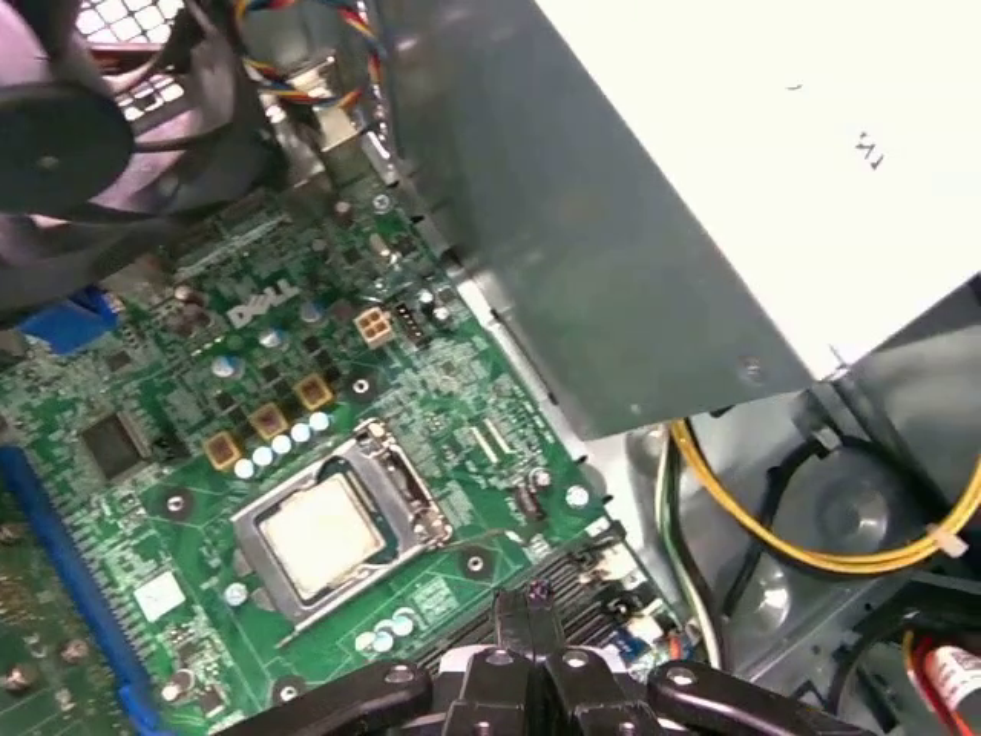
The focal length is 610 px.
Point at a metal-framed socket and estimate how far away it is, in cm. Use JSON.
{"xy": [406, 488], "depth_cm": 21.1}
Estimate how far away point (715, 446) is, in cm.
23.6
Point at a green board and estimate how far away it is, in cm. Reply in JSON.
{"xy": [198, 400], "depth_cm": 21.6}
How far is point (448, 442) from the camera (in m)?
0.22
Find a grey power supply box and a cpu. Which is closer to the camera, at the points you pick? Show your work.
Grey power supply box: pixel (646, 200), depth ≈ 9.7 cm
Cpu: pixel (319, 529), depth ≈ 20.6 cm
Comparison: 9.7 < 20.6
Closer to the camera: grey power supply box
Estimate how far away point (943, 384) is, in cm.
19.3
